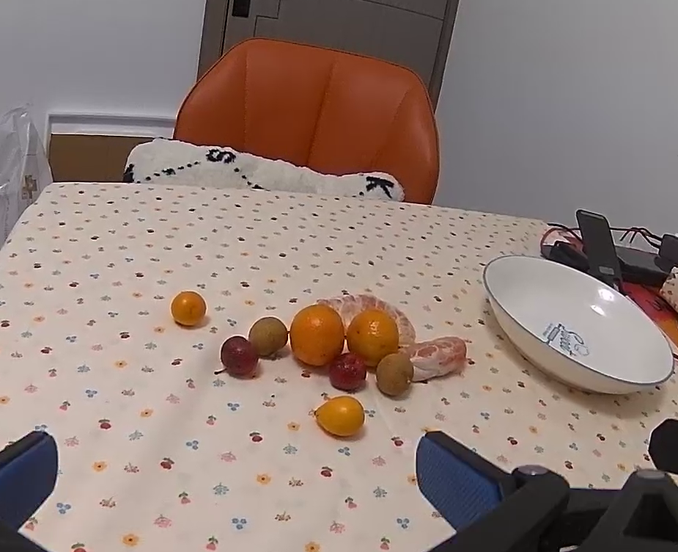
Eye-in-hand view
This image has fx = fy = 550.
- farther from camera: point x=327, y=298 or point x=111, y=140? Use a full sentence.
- Of point x=327, y=298 and point x=111, y=140, the more distant from the viewpoint is point x=111, y=140.
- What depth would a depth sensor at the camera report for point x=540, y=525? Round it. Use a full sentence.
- The camera's distance to point x=540, y=525 comes out to 8 cm.
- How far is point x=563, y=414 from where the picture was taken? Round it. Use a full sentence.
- From the viewpoint of this photo, point x=563, y=414 is 40 cm away.
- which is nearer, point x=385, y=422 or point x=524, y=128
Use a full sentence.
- Between point x=385, y=422 and point x=524, y=128, the lens is nearest to point x=385, y=422.
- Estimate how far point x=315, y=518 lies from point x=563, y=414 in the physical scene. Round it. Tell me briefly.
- Straight-line distance, point x=563, y=414 to point x=315, y=518: 23 cm.
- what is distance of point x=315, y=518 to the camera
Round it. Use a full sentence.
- Point x=315, y=518 sits 27 cm from the camera.
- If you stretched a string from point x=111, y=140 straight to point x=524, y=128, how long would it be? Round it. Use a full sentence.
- Measured in 3D, the distance from point x=111, y=140 to point x=524, y=128 is 131 cm.
